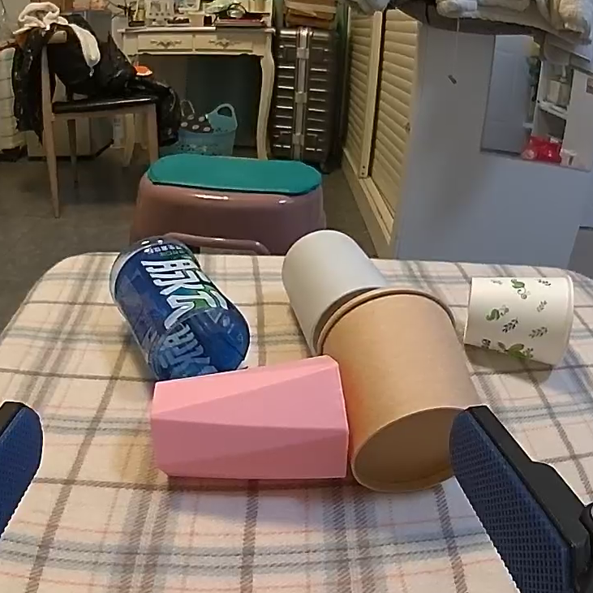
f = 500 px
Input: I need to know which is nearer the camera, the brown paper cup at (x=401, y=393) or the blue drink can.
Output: the brown paper cup
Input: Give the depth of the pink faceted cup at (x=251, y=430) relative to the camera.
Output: around 23.3 cm
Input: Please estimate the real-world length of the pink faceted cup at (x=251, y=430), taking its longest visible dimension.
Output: around 9.6 cm
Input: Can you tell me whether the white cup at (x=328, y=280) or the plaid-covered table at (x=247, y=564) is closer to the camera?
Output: the plaid-covered table
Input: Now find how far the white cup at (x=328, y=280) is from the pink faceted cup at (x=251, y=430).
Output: around 13.2 cm
